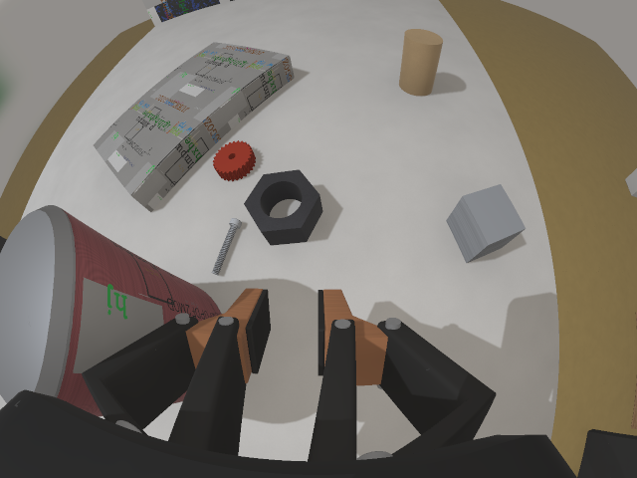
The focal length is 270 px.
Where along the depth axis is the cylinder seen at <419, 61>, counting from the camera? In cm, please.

~17.2 centimetres.

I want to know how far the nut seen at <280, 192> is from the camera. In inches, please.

~6.5 inches.

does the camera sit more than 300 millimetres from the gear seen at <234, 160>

No.

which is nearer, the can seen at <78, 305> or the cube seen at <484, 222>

The can.

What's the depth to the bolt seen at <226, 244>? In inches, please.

~6.3 inches.

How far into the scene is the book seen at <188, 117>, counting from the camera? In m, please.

~0.186 metres.

